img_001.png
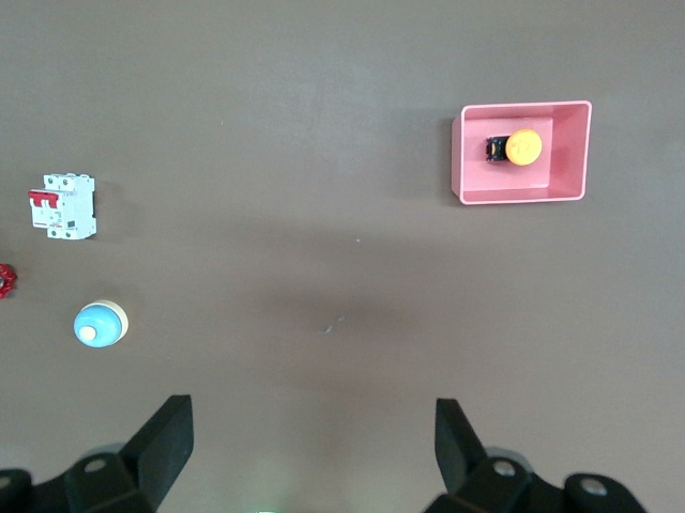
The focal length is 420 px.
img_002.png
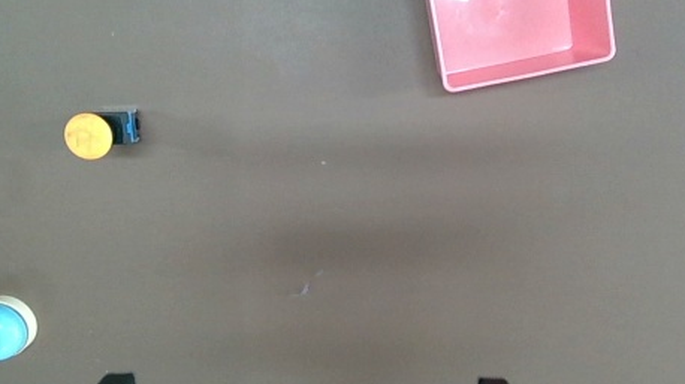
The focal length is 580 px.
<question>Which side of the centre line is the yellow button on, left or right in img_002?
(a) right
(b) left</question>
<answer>b</answer>
